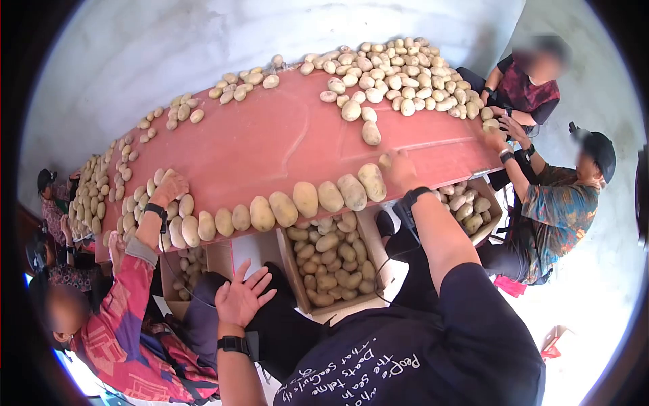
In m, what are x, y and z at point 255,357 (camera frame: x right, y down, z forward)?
(-0.159, 0.314, 0.298)

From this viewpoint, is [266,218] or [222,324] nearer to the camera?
[222,324]

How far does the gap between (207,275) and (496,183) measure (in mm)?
1320

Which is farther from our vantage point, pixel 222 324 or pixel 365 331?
pixel 222 324

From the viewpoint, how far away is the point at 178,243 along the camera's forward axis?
47.7 centimetres

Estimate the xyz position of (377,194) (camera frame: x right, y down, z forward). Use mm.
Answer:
(108, -10, 535)

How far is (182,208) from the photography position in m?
0.509

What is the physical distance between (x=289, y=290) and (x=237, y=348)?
0.455m

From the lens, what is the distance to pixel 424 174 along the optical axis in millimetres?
614

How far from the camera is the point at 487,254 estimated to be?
1.622ft

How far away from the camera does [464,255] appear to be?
0.292 m

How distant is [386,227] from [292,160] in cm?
49.6

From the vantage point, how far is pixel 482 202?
29.64 inches

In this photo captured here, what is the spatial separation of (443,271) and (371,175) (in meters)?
0.311

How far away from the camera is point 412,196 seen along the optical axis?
0.437 meters

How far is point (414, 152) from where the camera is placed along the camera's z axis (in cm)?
65.4

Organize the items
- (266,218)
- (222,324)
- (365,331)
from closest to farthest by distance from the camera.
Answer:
1. (365,331)
2. (222,324)
3. (266,218)

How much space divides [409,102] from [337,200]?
47.2 cm

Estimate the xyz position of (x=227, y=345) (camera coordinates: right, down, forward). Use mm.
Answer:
(-214, 293, 296)

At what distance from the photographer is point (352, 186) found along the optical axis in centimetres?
52.8

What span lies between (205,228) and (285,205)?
240 mm

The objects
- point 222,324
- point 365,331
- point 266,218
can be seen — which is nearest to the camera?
point 365,331
